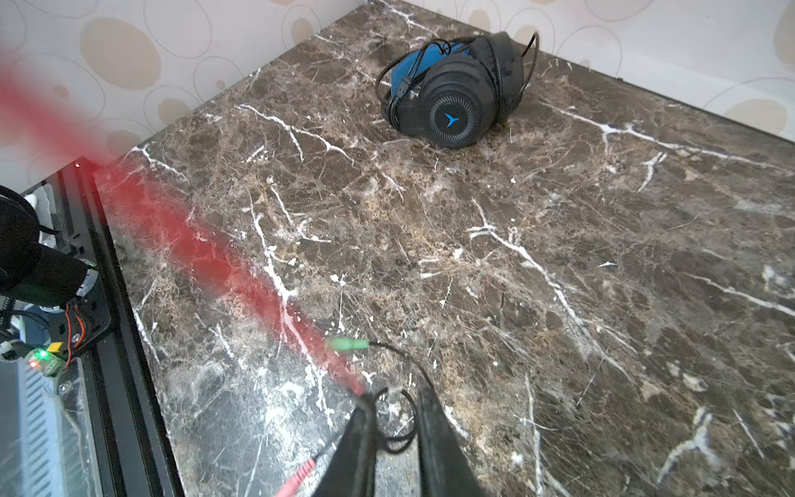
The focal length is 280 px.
Which one is less far from the gripper tips: the black headphones at (459, 81) or the green plug at (340, 344)?
The green plug.
